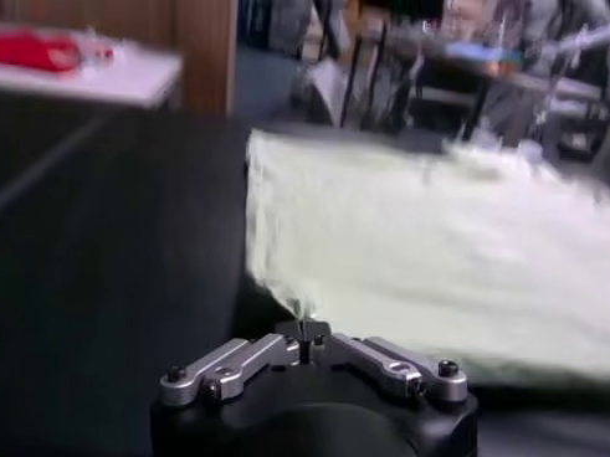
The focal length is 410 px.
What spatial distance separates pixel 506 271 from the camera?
41.1cm

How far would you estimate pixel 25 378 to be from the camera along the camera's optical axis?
9.04 inches

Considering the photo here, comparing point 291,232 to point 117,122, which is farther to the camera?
point 117,122

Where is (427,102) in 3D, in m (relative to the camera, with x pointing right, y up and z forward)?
(1.193, 1.225, 4.031)

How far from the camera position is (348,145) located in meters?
0.64

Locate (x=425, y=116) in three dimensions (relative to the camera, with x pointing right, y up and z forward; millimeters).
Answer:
(1192, 1115, 4114)

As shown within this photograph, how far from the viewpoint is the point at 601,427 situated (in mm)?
273

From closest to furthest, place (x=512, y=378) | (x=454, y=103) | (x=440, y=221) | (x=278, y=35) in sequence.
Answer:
(x=512, y=378)
(x=440, y=221)
(x=454, y=103)
(x=278, y=35)

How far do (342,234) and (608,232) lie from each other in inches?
14.18

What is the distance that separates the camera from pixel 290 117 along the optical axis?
349.7cm

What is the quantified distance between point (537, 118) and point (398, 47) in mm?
817

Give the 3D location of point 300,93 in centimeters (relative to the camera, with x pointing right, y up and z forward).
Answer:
(-5.1, 128.4, 389.9)

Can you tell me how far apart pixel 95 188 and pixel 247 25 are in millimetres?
6930

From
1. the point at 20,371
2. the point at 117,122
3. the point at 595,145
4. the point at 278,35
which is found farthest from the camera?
the point at 278,35

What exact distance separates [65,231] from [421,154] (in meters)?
0.52

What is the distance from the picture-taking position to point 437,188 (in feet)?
1.83

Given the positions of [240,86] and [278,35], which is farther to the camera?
[278,35]

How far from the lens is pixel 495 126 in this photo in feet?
10.50

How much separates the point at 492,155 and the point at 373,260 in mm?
437

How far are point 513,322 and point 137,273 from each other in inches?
12.18

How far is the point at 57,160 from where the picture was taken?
453mm

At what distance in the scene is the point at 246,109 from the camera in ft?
11.42

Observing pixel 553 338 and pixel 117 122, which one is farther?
pixel 117 122
